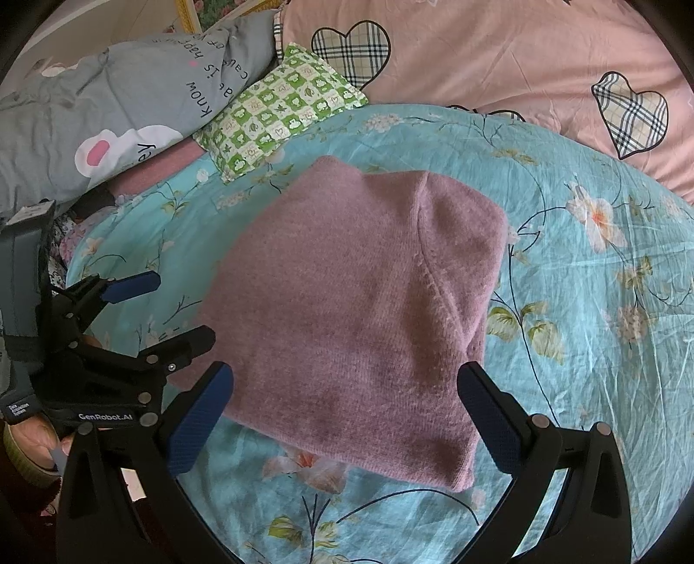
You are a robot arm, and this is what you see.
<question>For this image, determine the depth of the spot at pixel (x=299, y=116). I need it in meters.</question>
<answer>I'd say 0.474 m.</answer>
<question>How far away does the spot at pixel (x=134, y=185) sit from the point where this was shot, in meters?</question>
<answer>The camera is 0.430 m from the spot at pixel (x=134, y=185).</answer>
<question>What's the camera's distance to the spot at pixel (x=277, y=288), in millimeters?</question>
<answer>182 mm or so.</answer>
